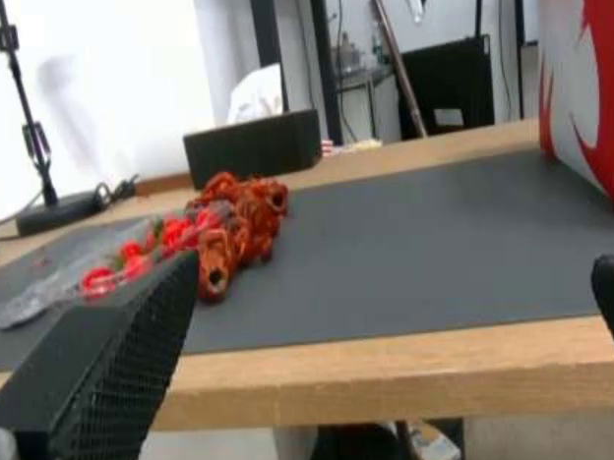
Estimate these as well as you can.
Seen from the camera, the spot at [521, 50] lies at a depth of 8.0 feet.
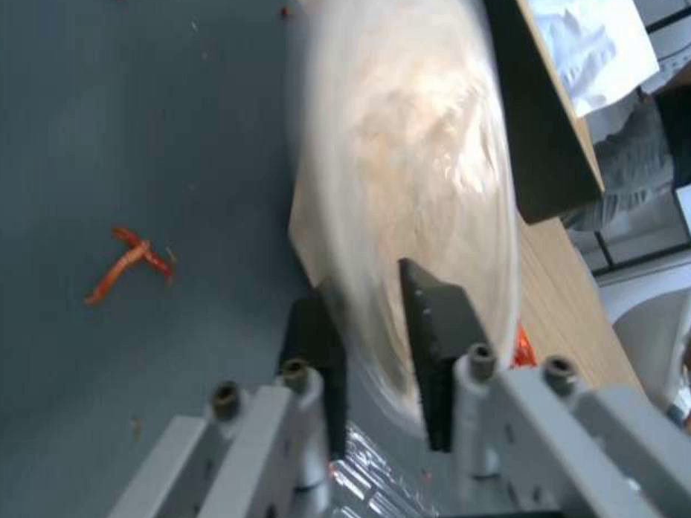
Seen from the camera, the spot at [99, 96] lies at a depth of 0.5 feet.
